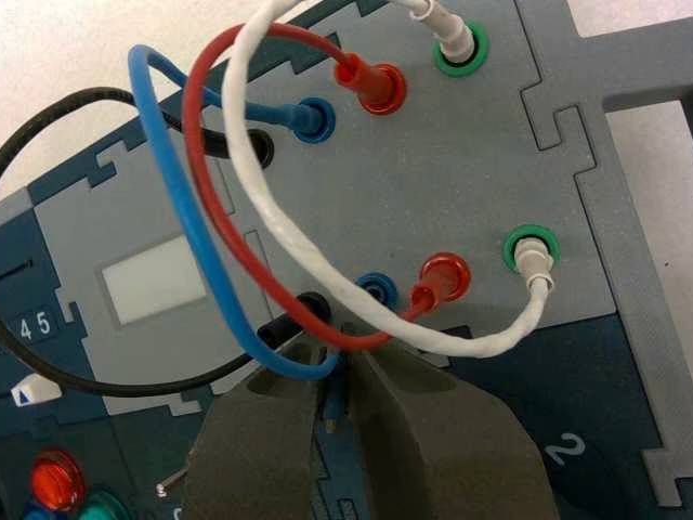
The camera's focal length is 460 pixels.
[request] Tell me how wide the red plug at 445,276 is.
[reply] 0.013 m
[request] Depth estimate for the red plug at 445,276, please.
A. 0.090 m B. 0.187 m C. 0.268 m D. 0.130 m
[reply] D. 0.130 m
